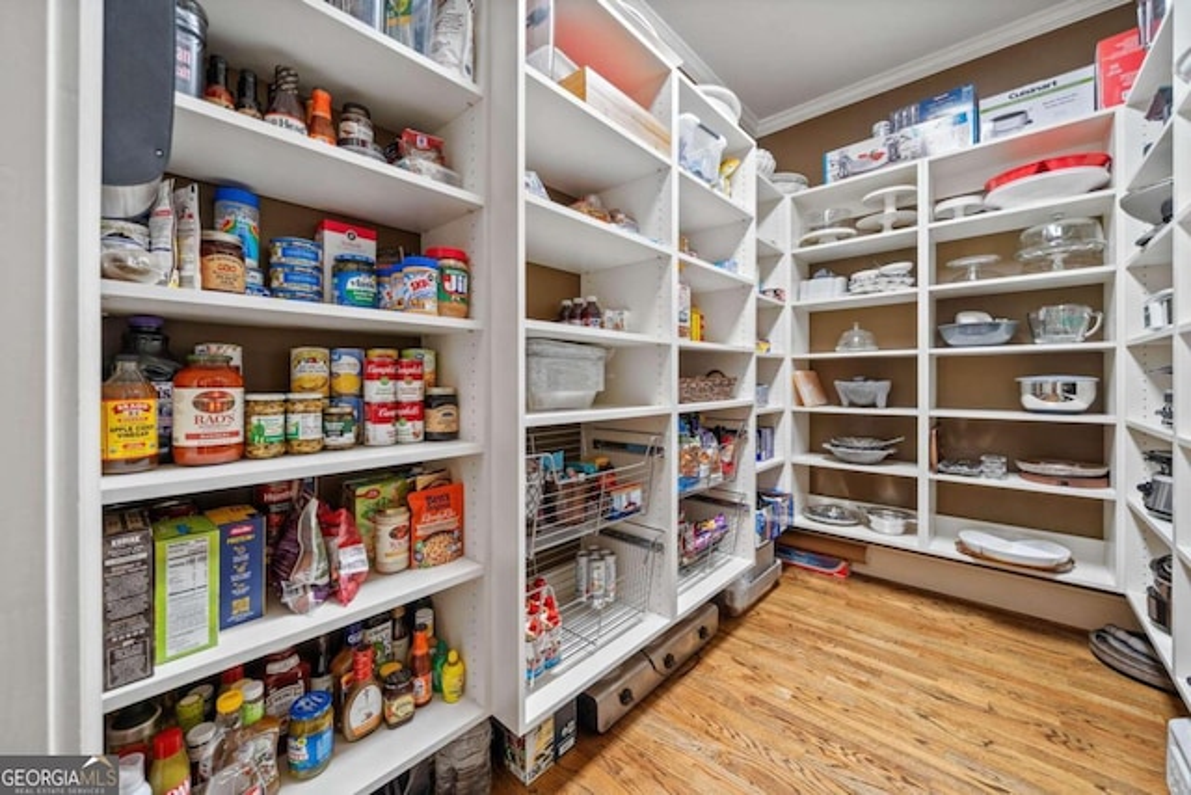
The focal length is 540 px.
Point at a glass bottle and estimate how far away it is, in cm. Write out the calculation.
Position in the image: (155, 371)
Endpoints: (144, 315), (170, 458)
Span in the image = √((170 - 144)² + (458 - 315)²) = 145 px
True span ≈ 22.6 cm
Distance from the camera = focal length · true span / span in the image = 540 · 22.6 / 145 = 84.2 cm
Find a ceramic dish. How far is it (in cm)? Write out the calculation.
Position in the image: (1048, 187)
Endpoints: (985, 200), (1108, 174)
Span in the image = √((1108 - 985)² + (200 - 174)²) = 126 px
True span ≈ 39.3 cm
Distance from the camera = focal length · true span / span in the image = 540 · 39.3 / 126 = 168.4 cm
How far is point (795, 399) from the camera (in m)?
2.318
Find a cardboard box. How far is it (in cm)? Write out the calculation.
Position in the image: (127, 598)
Endpoints: (127, 511), (127, 684)
Span in the image = 684 - 511 = 173 px
True span ≈ 23.4 cm
Distance from the camera = focal length · true span / span in the image = 540 · 23.4 / 173 = 73.0 cm
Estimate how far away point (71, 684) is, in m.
0.642
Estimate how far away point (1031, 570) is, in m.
1.745
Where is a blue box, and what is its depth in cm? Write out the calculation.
Position in the image: (240, 563)
Endpoints: (239, 505), (240, 622)
Span in the image = √((240 - 239)² + (622 - 505)²) = 117 px
True span ≈ 18.9 cm
Distance from the camera = focal length · true span / span in the image = 540 · 18.9 / 117 = 87.2 cm
